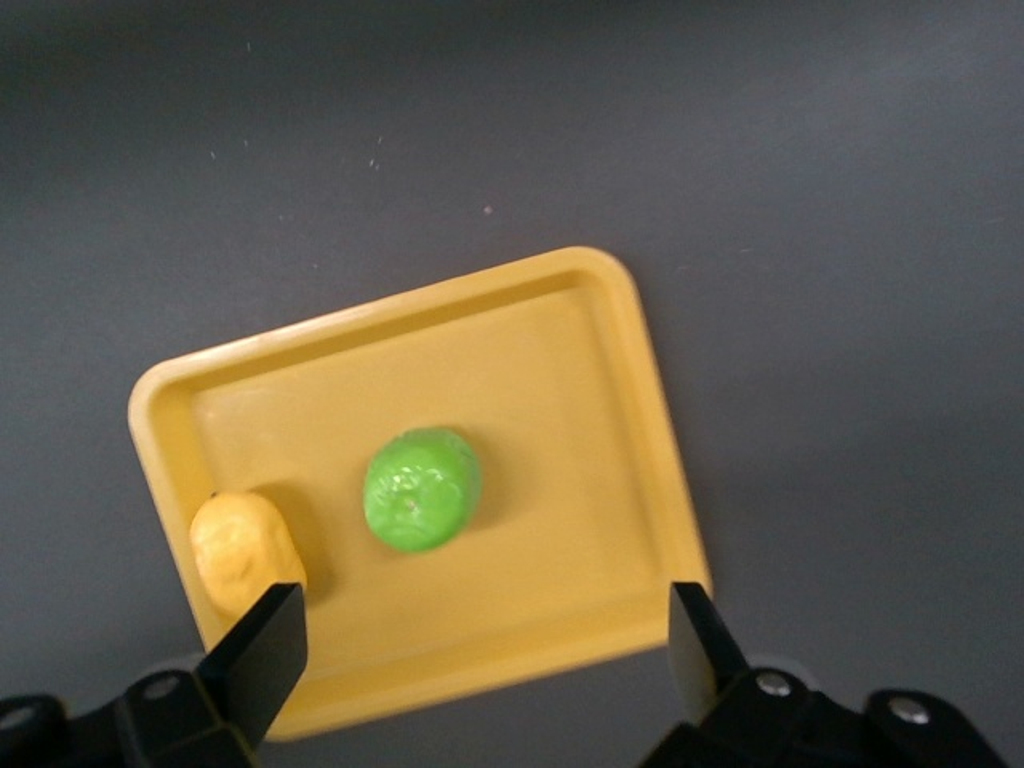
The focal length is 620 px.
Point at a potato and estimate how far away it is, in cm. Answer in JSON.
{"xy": [245, 552], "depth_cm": 38.4}
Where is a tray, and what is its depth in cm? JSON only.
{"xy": [562, 351], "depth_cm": 41.8}
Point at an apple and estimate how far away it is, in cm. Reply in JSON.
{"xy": [421, 488], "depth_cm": 36.4}
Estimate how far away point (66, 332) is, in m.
0.418
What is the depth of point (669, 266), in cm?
41.4
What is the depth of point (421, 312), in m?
0.397
